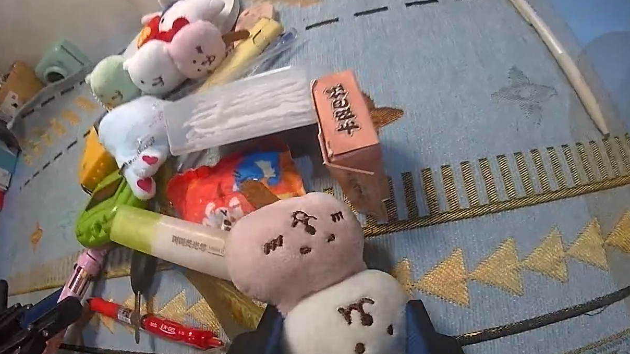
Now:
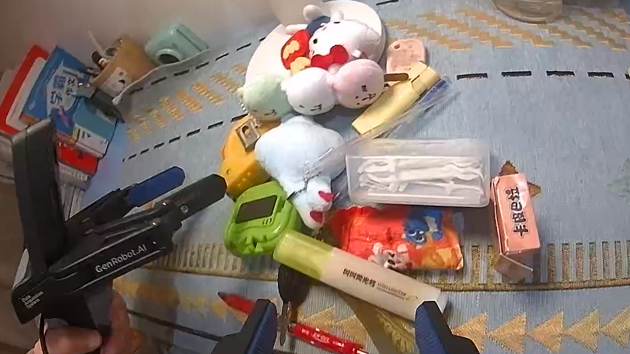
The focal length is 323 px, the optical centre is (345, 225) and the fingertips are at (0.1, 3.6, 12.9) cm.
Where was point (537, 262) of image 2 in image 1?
[411, 192]
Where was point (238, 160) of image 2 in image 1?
[92, 152]
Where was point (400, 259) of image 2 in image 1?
[234, 216]
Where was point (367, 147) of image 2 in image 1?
[192, 101]
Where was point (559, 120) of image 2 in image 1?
[423, 43]
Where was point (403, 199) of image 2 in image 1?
[222, 139]
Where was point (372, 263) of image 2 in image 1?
[206, 226]
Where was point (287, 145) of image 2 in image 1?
[123, 119]
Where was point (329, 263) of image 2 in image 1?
[159, 233]
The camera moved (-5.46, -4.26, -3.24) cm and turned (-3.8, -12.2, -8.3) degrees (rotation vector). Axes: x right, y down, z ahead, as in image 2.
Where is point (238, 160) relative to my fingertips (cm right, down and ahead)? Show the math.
Match in image 1: (92, 152)
Lens distortion: too large to triangulate
Depth by eye ≈ 26.0 cm
Right of the camera ≈ -9.1 cm
Down from the camera ≈ -5.6 cm
Offset = (right, down, depth) − fingertips = (-9.1, -5.6, 26.0) − (0.1, 3.6, 12.9) = (-9.2, -9.2, 13.1) cm
Between the fingers? no
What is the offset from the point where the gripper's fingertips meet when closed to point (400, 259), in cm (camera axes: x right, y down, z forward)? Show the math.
Match in image 1: (234, 216)
Lens distortion: small
With the camera's turn undone = (234, 216) rotated by (3.8, 12.2, 8.3) degrees = (310, 185)
Shift in x = 310 − 400 = -90 px
Pixels from centre = 310 − 345 = -35 px
Depth = (focal length × move right − pixels from centre × move ahead) ÷ shift = (323 × (-5.46) − (-35) × (-3.24)) ÷ (-90) = (-1763.58 − 113.4) ÷ (-90) = -1876.98 ÷ (-90) = 20.9 cm
Right of the camera = (x − centre x) × depth ÷ focal length = (400 − 345) × 20.9 ÷ 323 = 3.6 cm
Down from the camera = (y − centre y) × depth ÷ focal length = (259 − 225) × 20.9 ÷ 323 = 2.2 cm
Offset = (right, down, depth) − fingertips = (3.6, 2.2, 20.9) − (0.1, 3.6, 12.9) = (3.5, -1.4, 8.0) cm
Between the fingers? no
